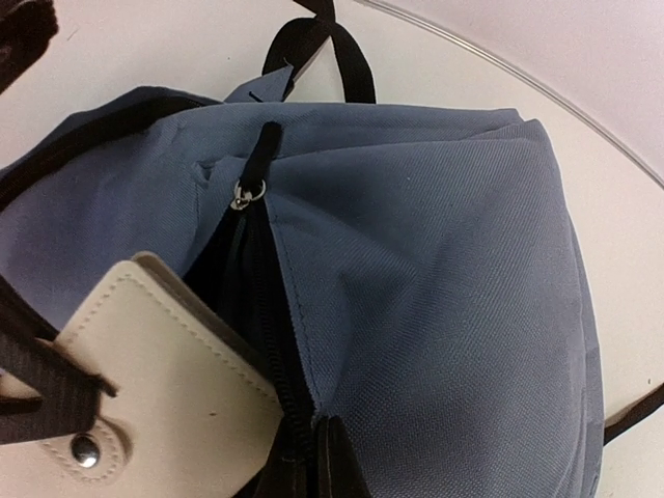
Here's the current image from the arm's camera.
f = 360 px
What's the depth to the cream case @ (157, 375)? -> Somewhere near 8.5 centimeters.
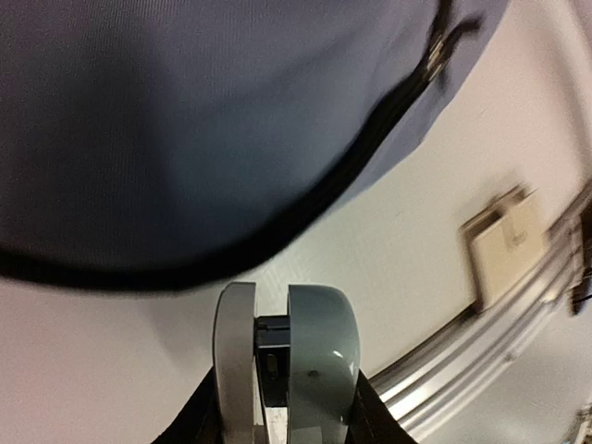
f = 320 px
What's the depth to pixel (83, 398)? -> Somewhere near 15.9 centimeters.
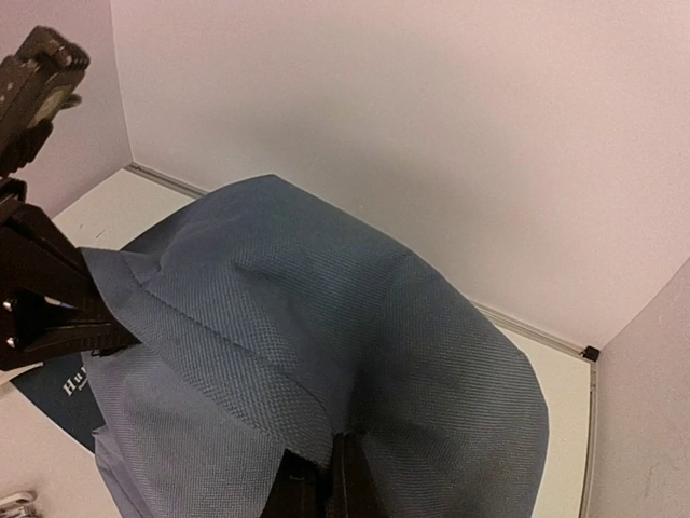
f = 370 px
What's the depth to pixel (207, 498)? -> Somewhere near 10.6 centimeters.
